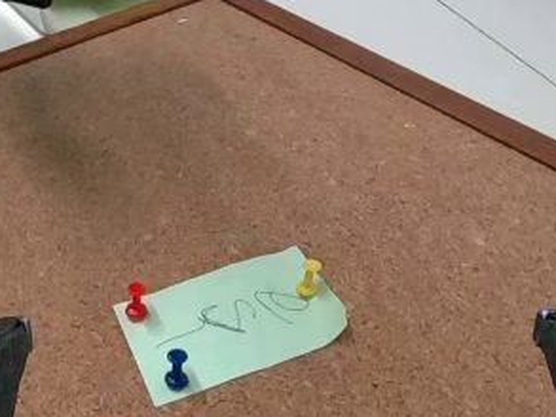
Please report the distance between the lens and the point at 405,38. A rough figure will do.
0.46 metres.
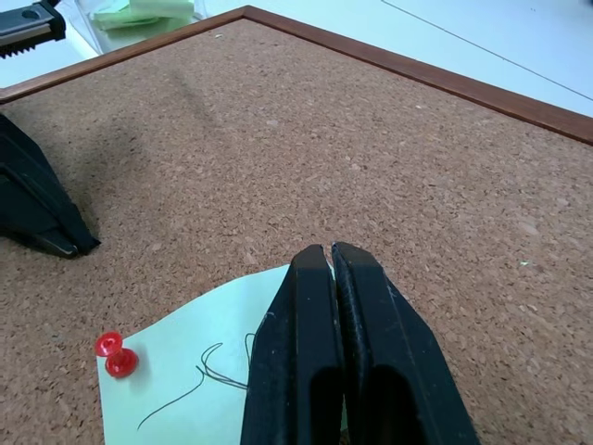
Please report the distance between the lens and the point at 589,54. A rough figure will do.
0.23 metres.
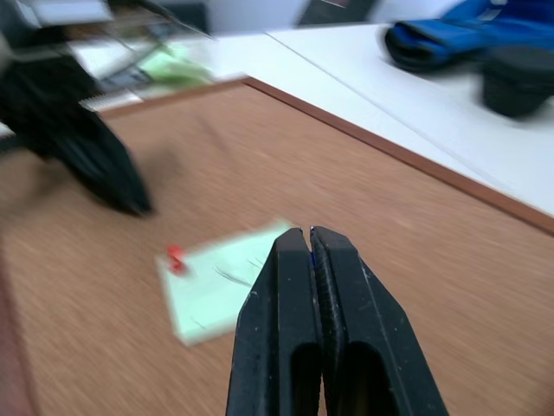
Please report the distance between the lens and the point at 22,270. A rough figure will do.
0.18 metres.
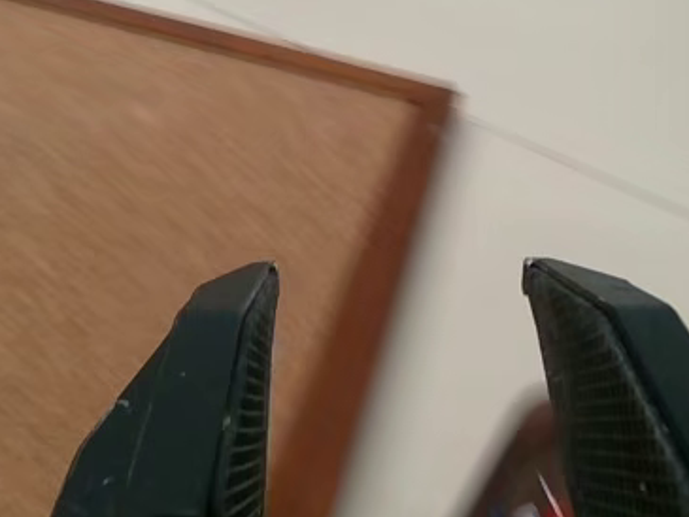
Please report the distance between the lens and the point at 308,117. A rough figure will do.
0.31 metres.
